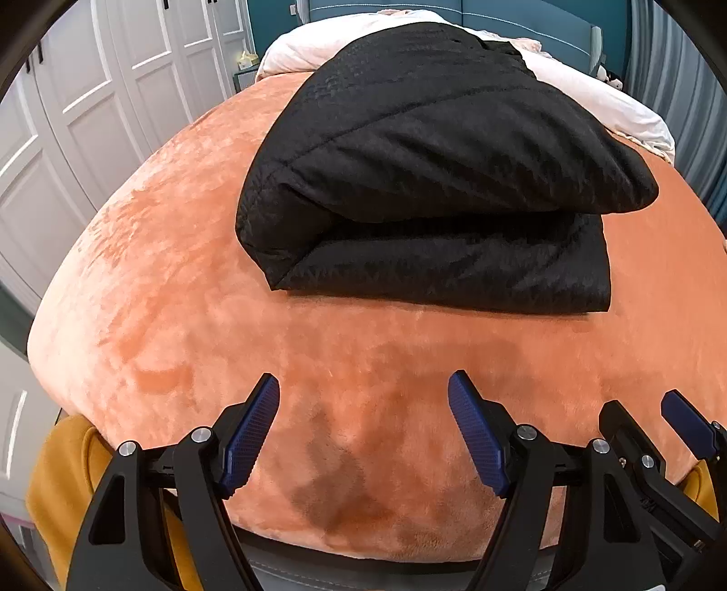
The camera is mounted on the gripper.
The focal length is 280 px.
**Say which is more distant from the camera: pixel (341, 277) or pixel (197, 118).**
Pixel (197, 118).

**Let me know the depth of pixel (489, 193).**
106 mm.

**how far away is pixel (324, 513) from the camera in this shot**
115 mm.

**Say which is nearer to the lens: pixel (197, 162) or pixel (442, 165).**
Pixel (442, 165).

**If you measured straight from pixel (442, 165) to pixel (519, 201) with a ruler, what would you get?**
39 mm.

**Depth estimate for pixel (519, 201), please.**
106 mm.

